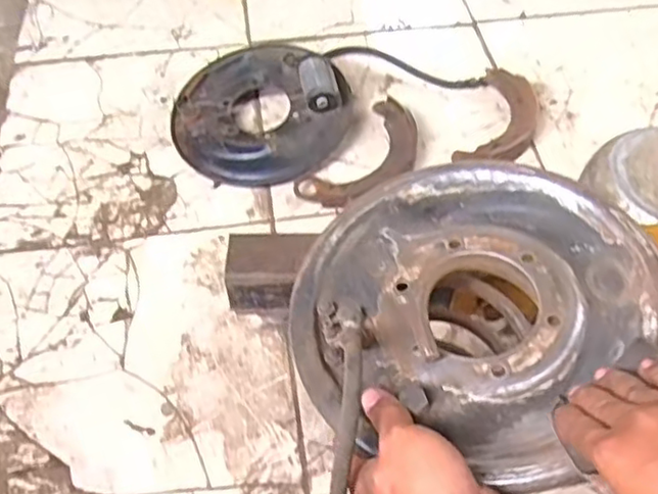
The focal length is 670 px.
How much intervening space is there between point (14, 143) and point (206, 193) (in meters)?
0.32

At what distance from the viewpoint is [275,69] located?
40.66 inches

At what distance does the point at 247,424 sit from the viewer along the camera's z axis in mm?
751

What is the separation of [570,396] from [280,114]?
69.8 cm

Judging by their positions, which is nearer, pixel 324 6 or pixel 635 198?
pixel 635 198

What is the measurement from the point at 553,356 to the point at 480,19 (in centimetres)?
88.1

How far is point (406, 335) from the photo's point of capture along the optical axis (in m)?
0.49

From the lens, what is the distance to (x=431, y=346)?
0.47 m

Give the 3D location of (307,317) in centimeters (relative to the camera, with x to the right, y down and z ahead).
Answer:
(-1.7, 5.4, 50.8)

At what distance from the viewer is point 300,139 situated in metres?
0.96

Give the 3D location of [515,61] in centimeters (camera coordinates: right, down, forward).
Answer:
(31.2, -31.0, 112.3)

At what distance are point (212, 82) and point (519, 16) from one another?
0.57 m

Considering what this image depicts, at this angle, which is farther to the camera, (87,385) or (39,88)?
(39,88)

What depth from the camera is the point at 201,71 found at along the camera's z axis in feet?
3.44

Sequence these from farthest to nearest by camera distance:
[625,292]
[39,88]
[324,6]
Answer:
[324,6]
[39,88]
[625,292]

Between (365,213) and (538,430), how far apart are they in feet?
0.70

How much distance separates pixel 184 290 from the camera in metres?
0.86

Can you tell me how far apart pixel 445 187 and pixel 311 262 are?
0.435 ft

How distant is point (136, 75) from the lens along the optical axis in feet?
3.59

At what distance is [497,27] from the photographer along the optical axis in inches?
46.67

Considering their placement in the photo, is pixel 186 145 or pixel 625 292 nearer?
pixel 625 292

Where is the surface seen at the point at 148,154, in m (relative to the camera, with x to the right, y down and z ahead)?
(-0.267, -0.137, 0.992)

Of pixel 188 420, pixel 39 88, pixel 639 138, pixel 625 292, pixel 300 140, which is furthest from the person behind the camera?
pixel 39 88
